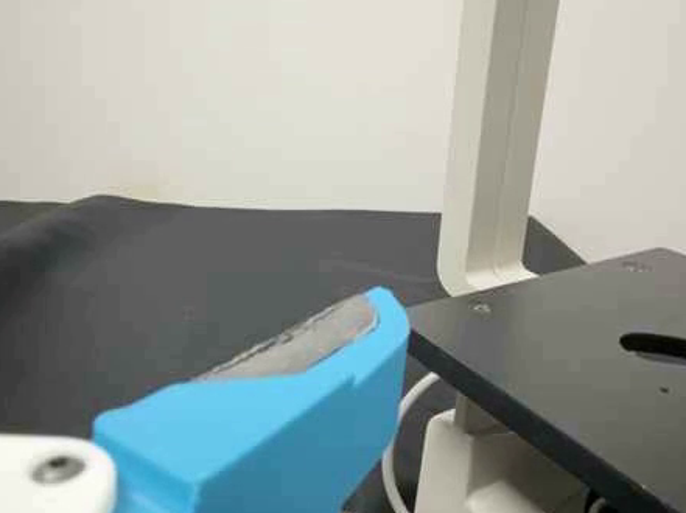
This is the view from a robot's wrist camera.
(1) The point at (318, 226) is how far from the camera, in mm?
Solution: It's roughly 1029 millimeters from the lens.
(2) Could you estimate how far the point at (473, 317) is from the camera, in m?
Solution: 0.292 meters, roughly.
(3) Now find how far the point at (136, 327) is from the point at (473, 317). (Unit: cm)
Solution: Close to 48.4 centimeters.
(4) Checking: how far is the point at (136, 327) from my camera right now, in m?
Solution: The camera is 0.692 meters from the point at (136, 327).
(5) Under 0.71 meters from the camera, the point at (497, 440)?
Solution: yes
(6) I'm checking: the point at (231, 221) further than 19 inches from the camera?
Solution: yes
